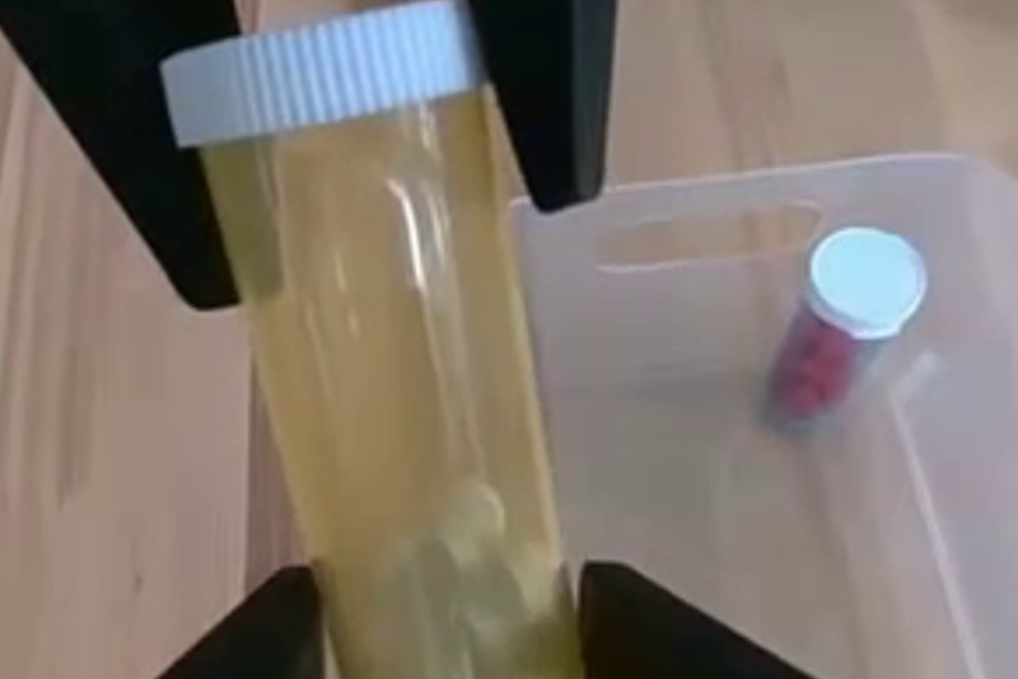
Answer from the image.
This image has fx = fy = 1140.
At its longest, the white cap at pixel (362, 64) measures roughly 24 millimetres.
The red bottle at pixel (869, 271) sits 267 millimetres from the camera.
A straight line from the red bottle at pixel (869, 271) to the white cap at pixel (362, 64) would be 219 millimetres long.
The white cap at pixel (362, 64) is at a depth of 85 millimetres.
